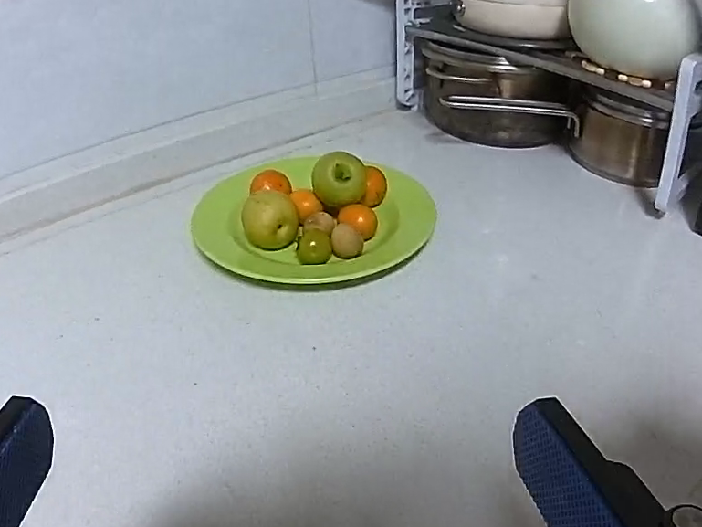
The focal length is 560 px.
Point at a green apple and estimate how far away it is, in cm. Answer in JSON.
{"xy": [338, 177], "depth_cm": 47.8}
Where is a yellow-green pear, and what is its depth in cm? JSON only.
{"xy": [269, 221], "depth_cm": 46.5}
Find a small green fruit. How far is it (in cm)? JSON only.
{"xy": [315, 248], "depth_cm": 45.2}
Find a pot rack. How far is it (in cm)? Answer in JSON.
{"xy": [609, 76], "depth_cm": 47.8}
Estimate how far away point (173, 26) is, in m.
0.569
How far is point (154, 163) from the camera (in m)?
0.612
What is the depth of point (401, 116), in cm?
74.9
